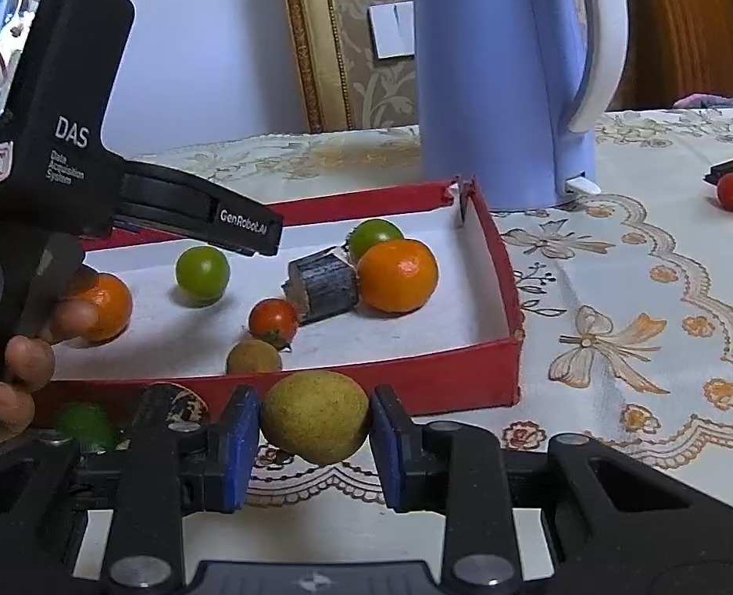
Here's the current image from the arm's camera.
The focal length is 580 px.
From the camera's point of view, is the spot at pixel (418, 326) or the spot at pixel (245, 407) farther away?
The spot at pixel (418, 326).

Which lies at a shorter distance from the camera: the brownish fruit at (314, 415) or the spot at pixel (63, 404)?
The brownish fruit at (314, 415).

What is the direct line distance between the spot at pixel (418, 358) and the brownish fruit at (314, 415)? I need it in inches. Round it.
4 in.

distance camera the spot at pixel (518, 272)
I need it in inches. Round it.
14 in.

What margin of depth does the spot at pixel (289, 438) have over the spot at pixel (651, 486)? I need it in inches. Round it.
2 in.

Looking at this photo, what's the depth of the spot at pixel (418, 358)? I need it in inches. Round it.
9 in.

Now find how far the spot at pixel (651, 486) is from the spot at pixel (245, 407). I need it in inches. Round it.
3 in.

